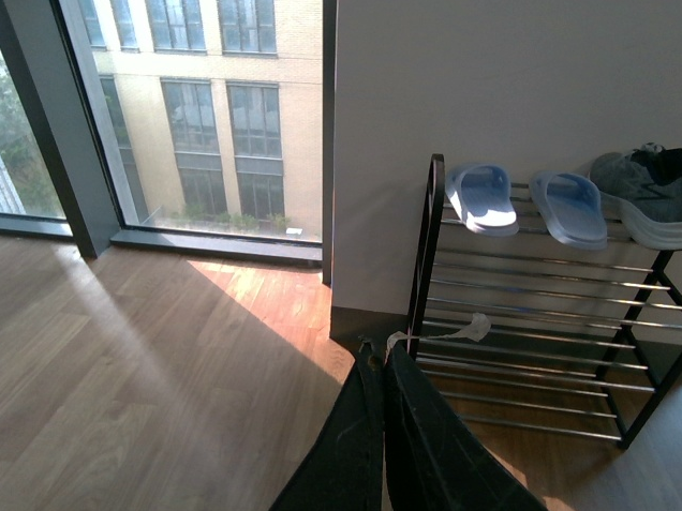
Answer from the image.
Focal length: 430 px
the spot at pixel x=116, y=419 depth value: 90.0 centimetres
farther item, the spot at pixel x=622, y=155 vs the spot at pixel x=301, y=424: the spot at pixel x=301, y=424
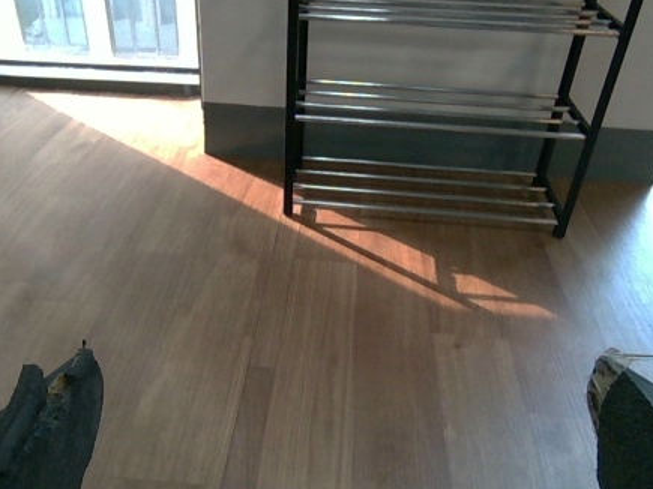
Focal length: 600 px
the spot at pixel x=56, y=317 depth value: 82.9 centimetres
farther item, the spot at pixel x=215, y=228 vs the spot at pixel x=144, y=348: the spot at pixel x=215, y=228
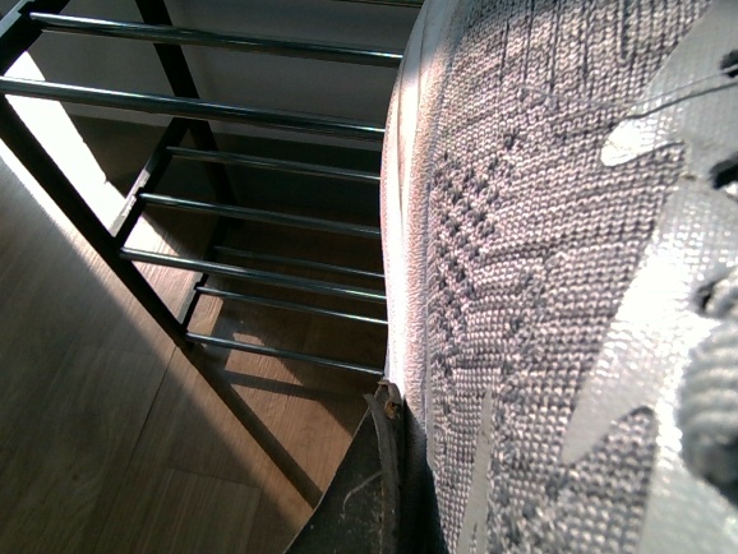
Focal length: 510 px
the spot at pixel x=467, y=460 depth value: 7.1 centimetres
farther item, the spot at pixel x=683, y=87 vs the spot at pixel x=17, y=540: the spot at pixel x=17, y=540
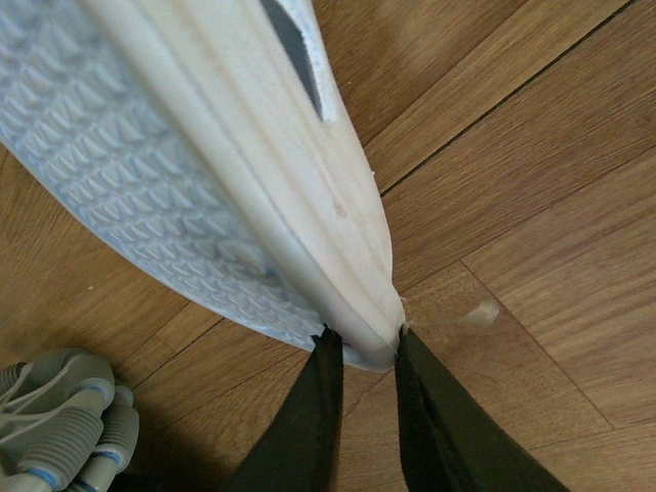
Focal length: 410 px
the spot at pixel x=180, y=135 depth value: 6.5 centimetres
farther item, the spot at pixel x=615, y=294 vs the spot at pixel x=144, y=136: the spot at pixel x=615, y=294
